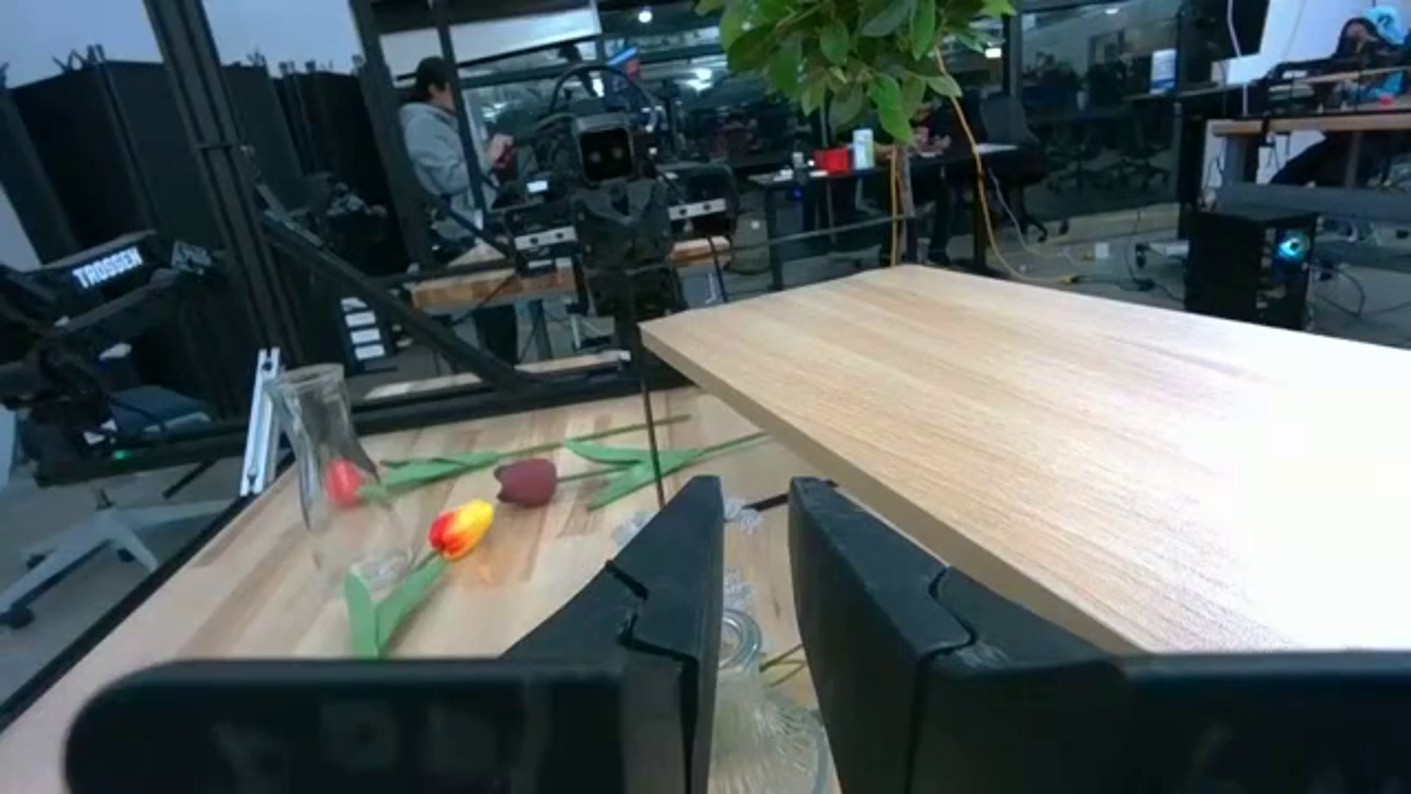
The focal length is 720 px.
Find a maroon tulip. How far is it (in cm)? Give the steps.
Position in the image: (525, 477)
Edge pixels: (501, 483), (556, 483)
Apparent size = 556 - 501 = 55 px
Actual size ≈ 4.1 cm
Distance from the camera = focal length · actual size / apparent size = 720 · 4.1 / 55 = 53.7 cm
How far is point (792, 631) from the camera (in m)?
0.37
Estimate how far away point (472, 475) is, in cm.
61.3
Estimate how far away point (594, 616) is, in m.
0.07
